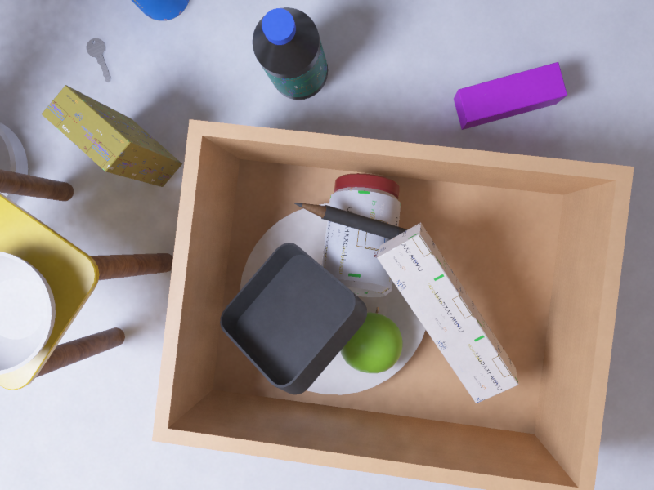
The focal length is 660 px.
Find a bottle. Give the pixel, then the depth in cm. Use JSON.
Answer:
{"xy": [291, 52], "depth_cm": 63.8}

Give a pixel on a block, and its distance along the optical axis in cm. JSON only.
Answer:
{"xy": [510, 95], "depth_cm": 70.8}

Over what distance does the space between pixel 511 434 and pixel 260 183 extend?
40.2 cm

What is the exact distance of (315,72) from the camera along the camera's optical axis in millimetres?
698

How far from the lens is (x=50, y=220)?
79.7 centimetres

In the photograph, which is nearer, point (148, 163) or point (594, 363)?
point (594, 363)

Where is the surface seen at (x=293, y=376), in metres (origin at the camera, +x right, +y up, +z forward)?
(-0.032, -0.126, 0.630)

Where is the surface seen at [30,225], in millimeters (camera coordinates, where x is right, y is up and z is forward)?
(-251, 16, 561)

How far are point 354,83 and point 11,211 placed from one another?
1.305 feet

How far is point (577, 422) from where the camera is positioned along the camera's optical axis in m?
0.607

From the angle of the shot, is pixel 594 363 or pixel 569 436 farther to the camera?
pixel 569 436

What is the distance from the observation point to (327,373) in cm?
75.5

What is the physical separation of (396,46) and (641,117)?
287 millimetres

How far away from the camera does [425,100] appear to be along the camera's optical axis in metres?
0.762

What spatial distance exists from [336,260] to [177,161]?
0.240 m

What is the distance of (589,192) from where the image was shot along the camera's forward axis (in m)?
0.655

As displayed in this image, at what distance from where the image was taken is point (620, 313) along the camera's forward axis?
0.745 meters

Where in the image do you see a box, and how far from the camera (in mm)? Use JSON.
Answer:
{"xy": [110, 138], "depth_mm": 620}

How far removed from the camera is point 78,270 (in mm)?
558

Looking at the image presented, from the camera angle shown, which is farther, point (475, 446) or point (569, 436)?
point (475, 446)

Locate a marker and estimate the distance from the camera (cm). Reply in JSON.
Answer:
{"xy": [353, 220], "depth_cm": 64.9}
